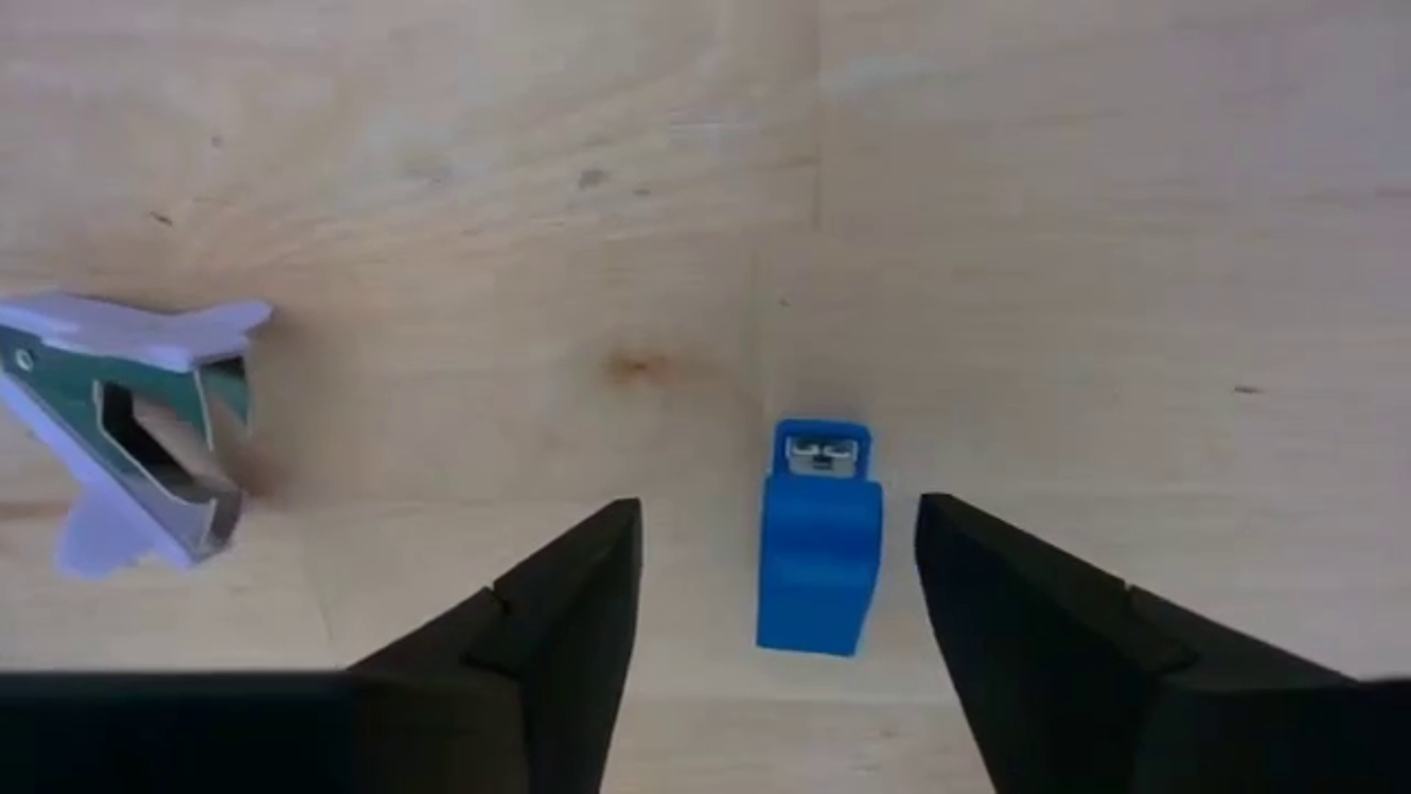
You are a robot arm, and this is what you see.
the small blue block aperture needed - 17 mm
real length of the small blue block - 37 mm
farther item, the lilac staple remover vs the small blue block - the lilac staple remover
